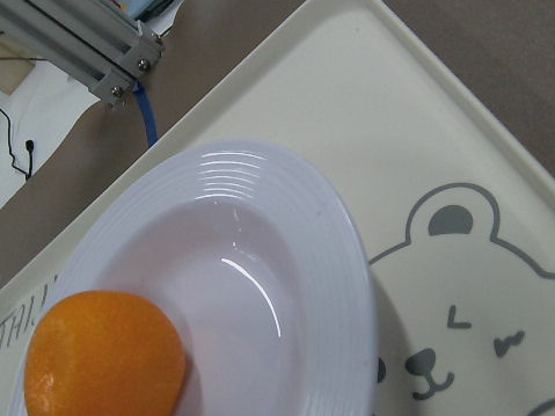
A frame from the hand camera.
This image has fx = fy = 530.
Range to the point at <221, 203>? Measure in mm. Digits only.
233

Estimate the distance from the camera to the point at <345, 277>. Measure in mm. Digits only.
169

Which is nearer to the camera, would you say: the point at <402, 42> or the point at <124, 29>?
point at <402, 42>

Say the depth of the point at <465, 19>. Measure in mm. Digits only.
251

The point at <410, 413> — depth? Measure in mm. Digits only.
186

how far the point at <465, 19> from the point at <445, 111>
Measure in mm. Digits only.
51

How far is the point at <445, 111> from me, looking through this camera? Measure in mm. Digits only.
233

